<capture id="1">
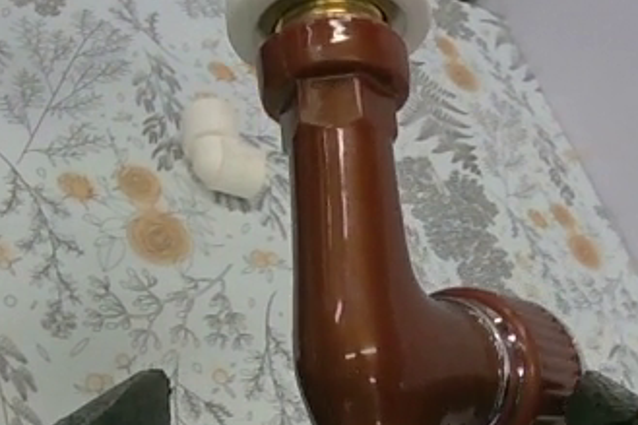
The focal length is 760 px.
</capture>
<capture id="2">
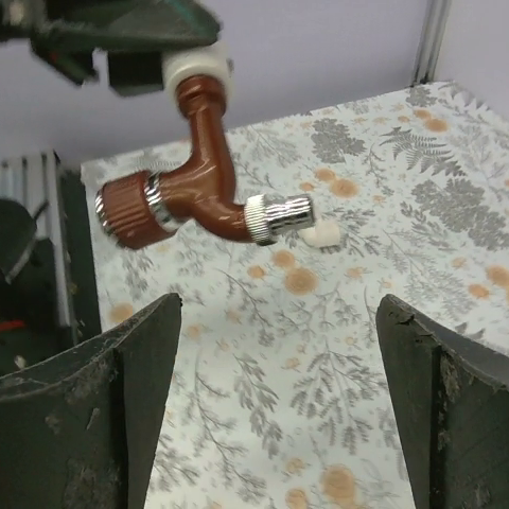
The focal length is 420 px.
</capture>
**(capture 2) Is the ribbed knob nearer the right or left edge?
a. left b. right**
a.

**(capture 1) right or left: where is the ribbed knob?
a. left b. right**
b.

